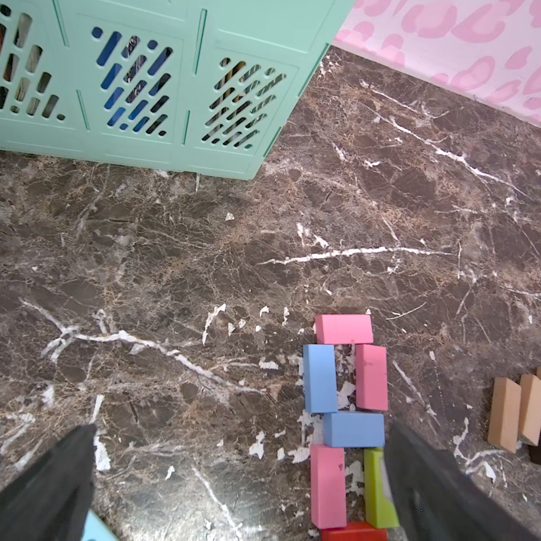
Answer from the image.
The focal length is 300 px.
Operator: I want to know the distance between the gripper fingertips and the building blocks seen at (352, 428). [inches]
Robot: roughly 9.6 in
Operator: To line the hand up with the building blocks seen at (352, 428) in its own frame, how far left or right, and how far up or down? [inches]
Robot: 4.2 in to the right and 6.8 in down
